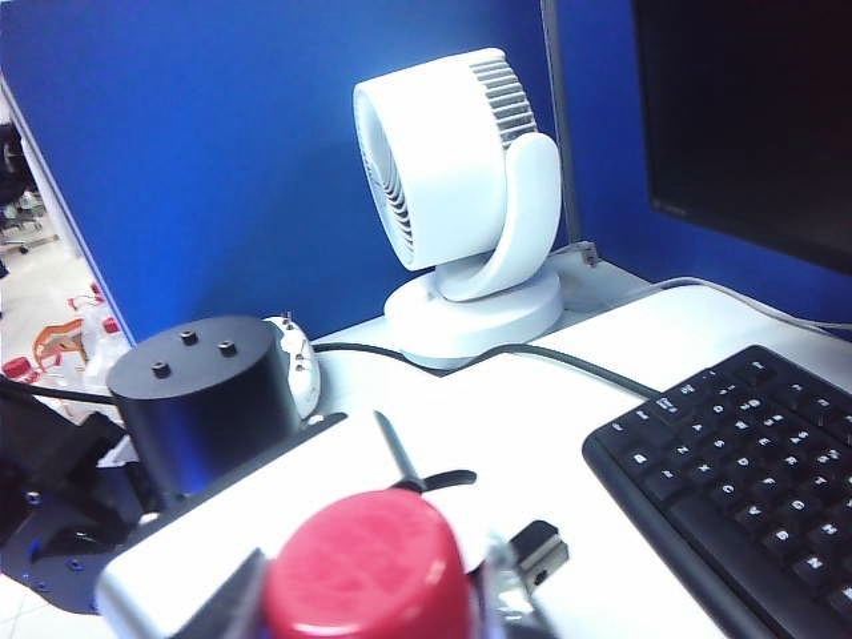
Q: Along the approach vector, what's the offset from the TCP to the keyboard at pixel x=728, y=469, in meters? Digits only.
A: 0.196
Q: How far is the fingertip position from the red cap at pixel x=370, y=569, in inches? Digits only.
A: 0.3
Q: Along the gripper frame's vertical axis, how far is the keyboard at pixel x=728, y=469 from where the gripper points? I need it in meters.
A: 0.177 down
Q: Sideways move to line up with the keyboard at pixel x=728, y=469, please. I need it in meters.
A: 0.176 to the right
